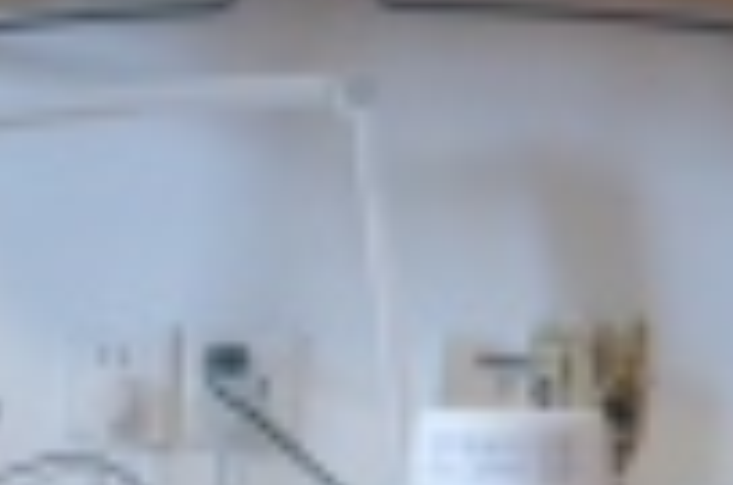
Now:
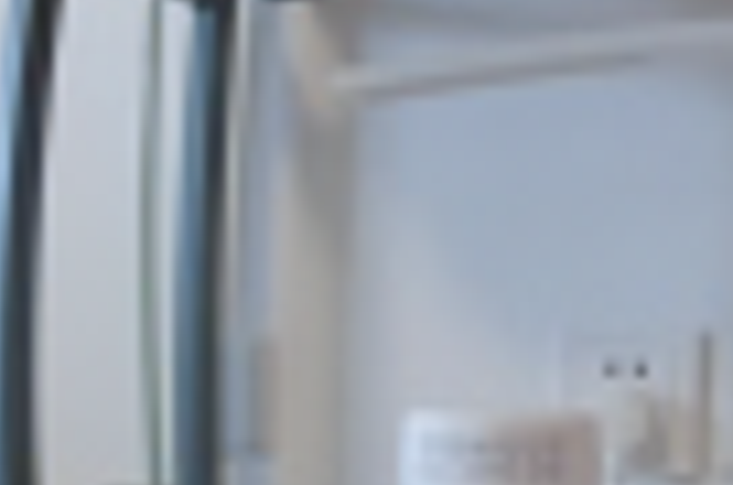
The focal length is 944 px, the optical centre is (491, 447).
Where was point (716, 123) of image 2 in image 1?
[204, 157]
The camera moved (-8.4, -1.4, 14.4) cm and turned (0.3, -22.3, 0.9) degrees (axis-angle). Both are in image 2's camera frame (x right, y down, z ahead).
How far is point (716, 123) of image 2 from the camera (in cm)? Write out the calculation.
Same point in image 1: (204, 157)
Lens distortion: too large to triangulate
Depth by eye ≈ 51.1 cm
